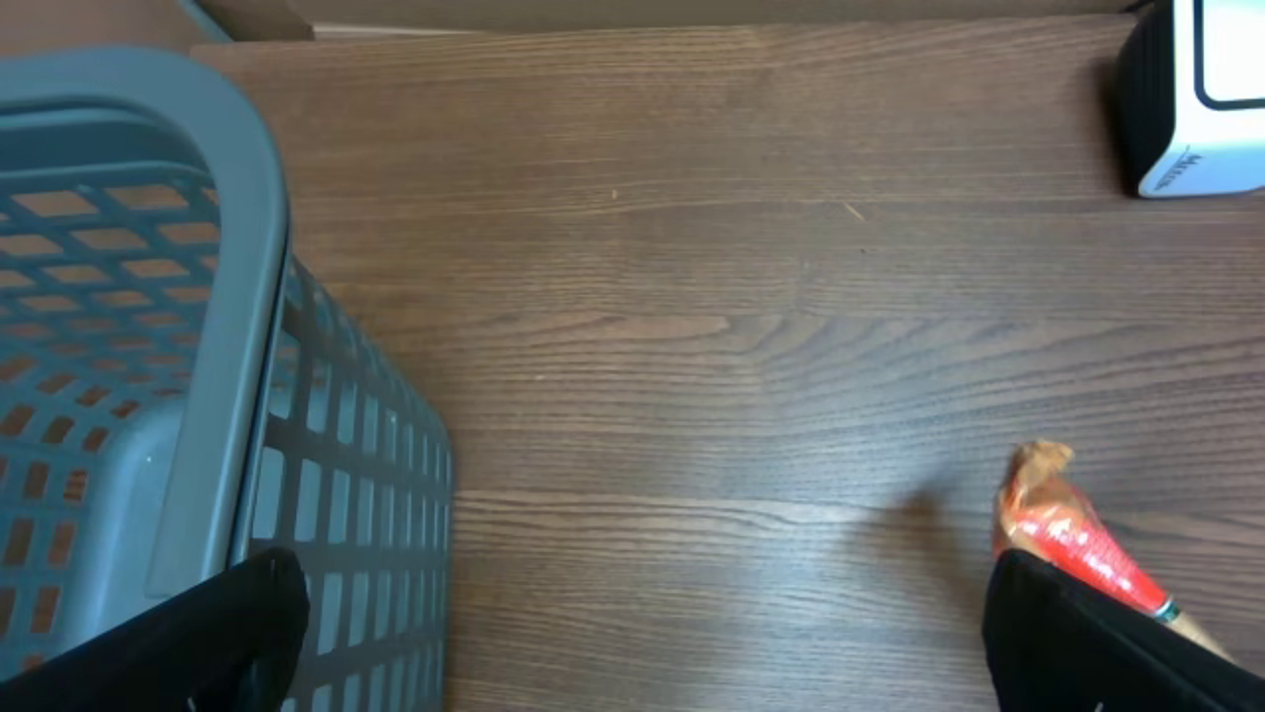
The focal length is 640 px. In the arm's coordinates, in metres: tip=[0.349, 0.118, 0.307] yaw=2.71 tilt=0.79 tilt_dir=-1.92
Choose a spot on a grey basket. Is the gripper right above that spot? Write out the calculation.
Grey basket: pixel (222, 434)
Going straight down, the gripper lands at: (675, 582)
Offset right in the picture ≈ -0.099 m
Offset up in the picture ≈ 0.031 m
Picture right, in the arm's axes = (cos(yaw), sin(yaw)) = (cos(2.71), sin(2.71)) = (-0.908, 0.418)
Picture up, in the arm's axes = (-sin(yaw), cos(yaw)) = (-0.418, -0.908)
Move = offset right × picture right + offset up × picture up = -0.099 × (-0.908, 0.418) + 0.031 × (-0.418, -0.908) = (0.077, -0.070) m
Target = tip + move = (0.349, 0.118) + (0.077, -0.070) = (0.426, 0.048) m
Distance to move = √(0.077² + (-0.070)²) = 0.104 m
Lined up (within 0.02 m)? 0.104 ≥ 0.02, so no
